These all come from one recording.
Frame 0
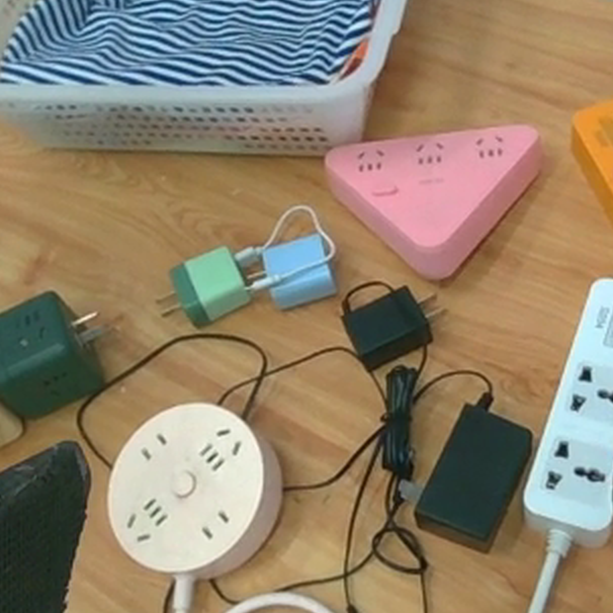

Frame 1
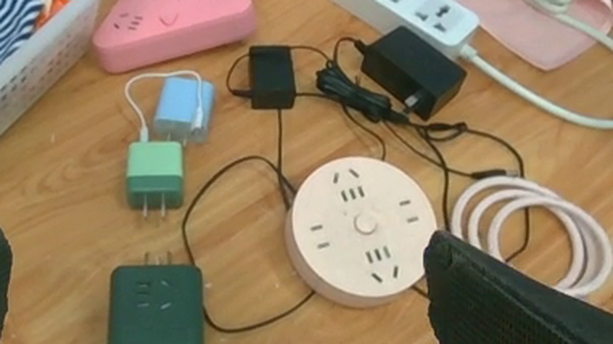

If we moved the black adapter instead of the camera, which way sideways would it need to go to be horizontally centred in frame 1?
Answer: Left.
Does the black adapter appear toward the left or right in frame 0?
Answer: Right.
